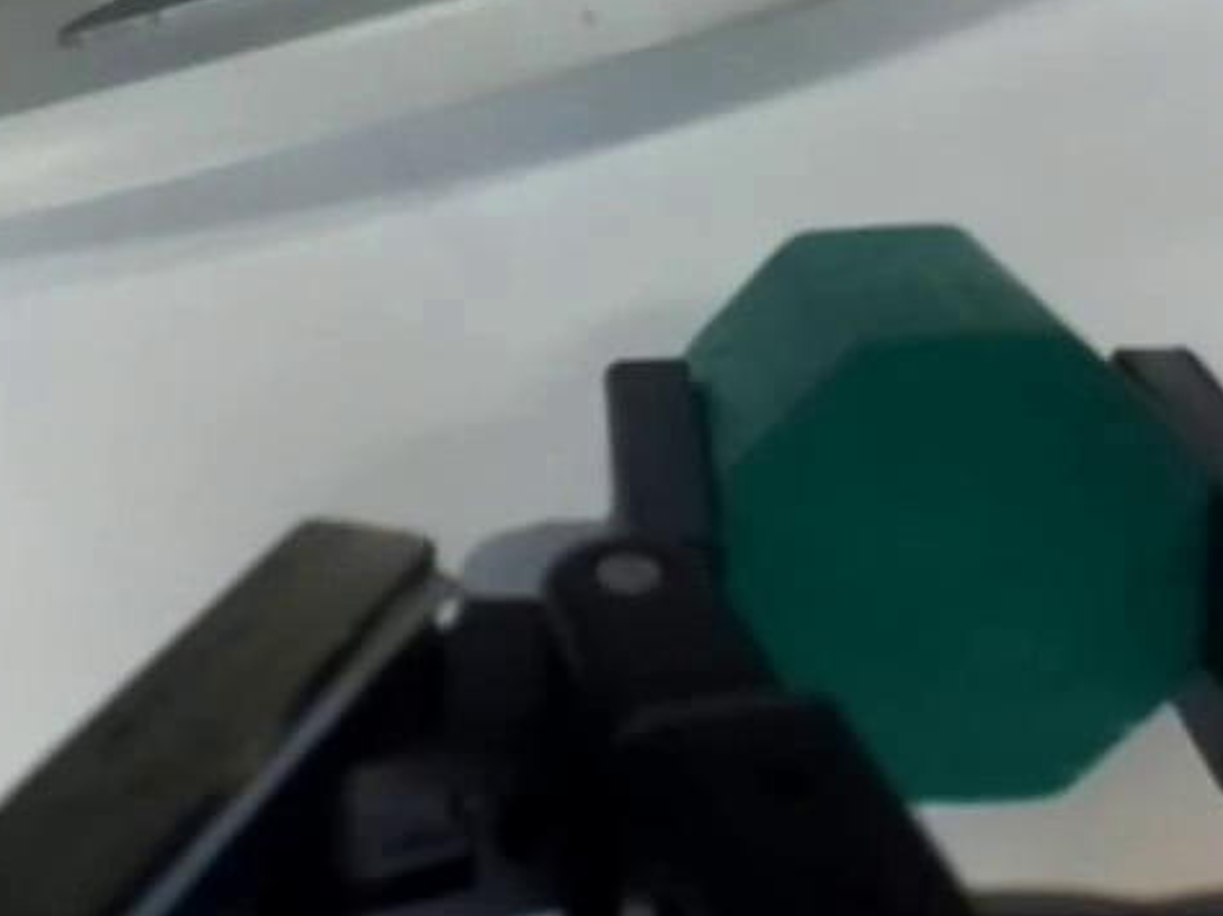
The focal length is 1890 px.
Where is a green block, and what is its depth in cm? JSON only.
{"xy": [963, 522], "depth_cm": 14.6}
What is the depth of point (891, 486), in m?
0.145
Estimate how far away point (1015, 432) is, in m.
0.145
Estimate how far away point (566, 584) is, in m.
0.124
